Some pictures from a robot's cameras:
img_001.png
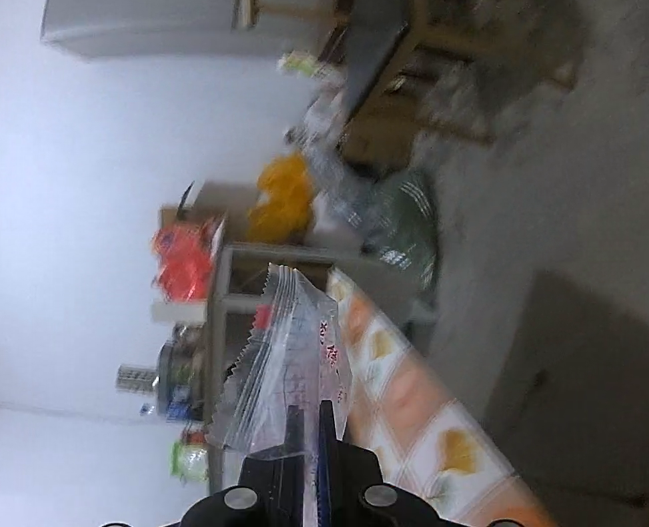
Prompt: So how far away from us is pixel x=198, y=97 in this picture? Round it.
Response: About 7ft.

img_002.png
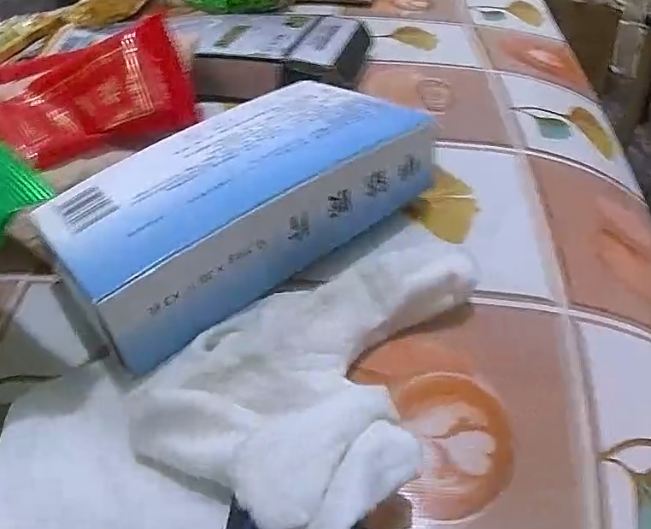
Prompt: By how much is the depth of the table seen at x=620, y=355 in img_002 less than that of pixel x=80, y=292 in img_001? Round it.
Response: 7ft.

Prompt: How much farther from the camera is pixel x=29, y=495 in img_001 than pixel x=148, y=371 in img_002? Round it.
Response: 5ft.

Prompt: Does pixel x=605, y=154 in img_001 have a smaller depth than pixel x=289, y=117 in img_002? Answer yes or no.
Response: No.

